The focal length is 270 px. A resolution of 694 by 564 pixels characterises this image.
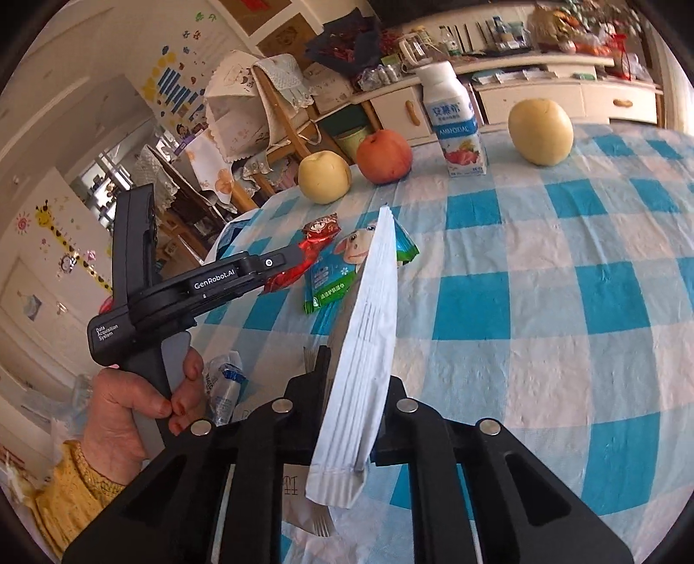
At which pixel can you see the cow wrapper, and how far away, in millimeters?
(347, 260), 245 millimeters

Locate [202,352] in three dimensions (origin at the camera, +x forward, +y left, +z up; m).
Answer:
(0.319, 0.200, -0.088)

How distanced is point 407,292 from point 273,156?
4.783 feet

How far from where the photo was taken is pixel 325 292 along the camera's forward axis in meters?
0.246

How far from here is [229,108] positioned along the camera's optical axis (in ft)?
3.762

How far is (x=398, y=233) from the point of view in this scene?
0.242 m

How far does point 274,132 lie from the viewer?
1238mm

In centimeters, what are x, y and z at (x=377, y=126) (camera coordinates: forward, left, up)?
(129.0, -15.7, 89.0)

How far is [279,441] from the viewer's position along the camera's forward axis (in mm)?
67

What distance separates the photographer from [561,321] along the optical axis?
0.134 meters

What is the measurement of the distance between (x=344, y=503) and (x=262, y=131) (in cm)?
162.3

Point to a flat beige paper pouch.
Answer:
[369,329]

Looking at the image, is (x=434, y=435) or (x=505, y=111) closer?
(x=434, y=435)

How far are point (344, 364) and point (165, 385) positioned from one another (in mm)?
143

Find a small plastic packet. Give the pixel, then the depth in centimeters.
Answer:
[226, 385], 21.6 centimeters

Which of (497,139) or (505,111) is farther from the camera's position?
(505,111)

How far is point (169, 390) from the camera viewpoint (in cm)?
14.3

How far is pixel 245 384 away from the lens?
24.2cm

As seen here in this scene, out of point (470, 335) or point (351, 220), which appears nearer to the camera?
point (470, 335)

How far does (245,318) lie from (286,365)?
0.376 feet
